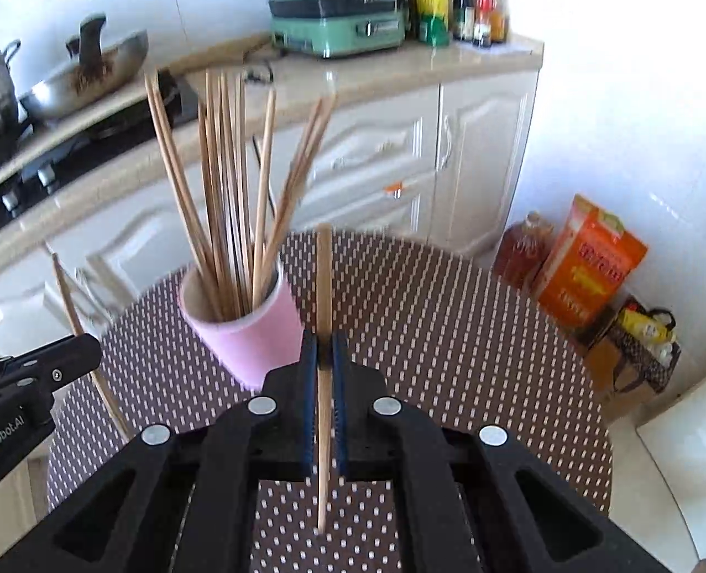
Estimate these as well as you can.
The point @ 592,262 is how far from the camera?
Close to 31.8 inches.
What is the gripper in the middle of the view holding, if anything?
A thin wooden stick
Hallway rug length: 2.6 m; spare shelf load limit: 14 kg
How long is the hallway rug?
The hallway rug is 2.6 m long.
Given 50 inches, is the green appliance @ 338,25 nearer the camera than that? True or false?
true
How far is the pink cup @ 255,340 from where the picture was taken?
I'd estimate 8.9 inches.
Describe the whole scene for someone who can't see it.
A round table with a dark, light-spotted cover stands in a kitchen, with a pink cup full of wooden sticks on it and black robot gripper parts in the foreground. Behind it are white cabinets under a counter with a stove, a pan, a green appliance and some bottles. On the floor to the right, an orange package and other items sit against the wall.
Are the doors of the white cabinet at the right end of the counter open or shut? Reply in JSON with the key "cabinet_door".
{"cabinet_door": "shut"}
